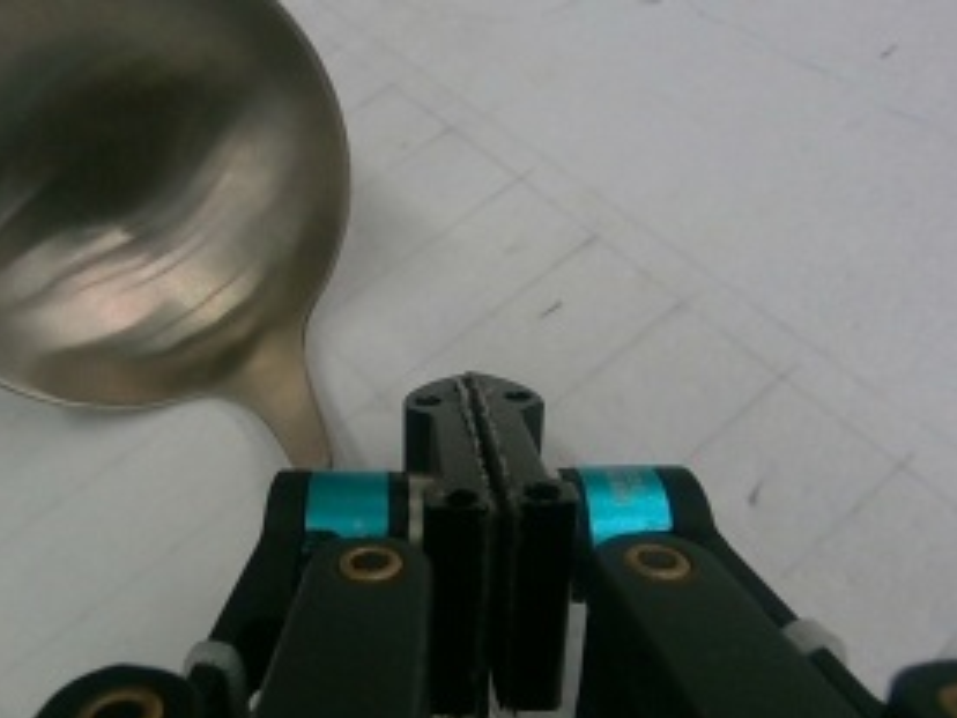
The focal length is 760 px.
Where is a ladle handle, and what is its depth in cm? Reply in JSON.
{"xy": [268, 386], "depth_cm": 12.2}
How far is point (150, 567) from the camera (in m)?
0.111
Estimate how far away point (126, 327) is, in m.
0.112
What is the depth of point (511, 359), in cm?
12.0
